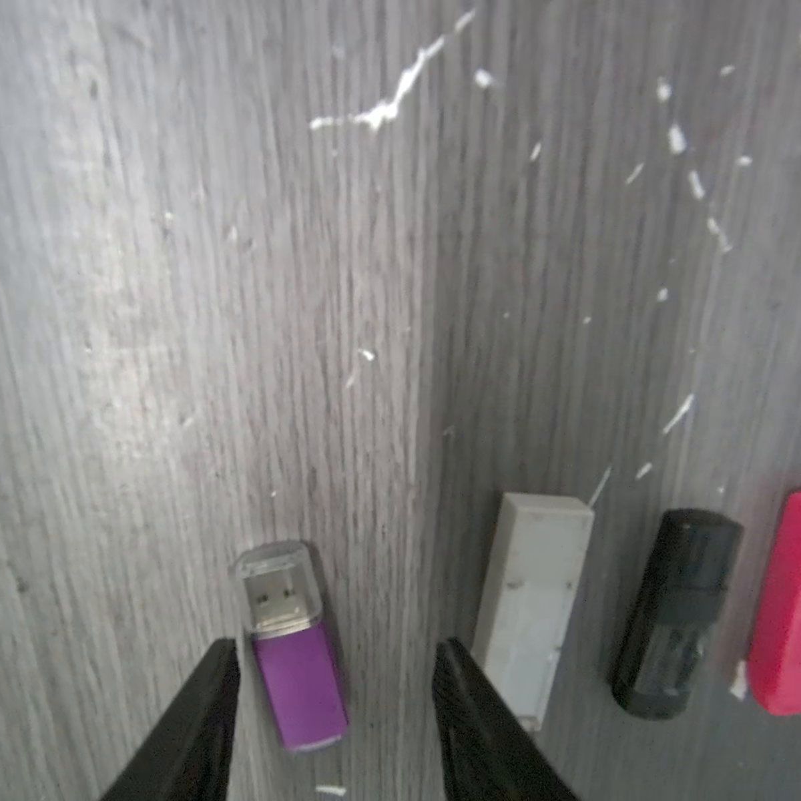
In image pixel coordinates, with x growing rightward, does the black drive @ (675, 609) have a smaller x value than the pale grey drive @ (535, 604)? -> no
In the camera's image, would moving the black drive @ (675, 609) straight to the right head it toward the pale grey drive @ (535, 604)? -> no
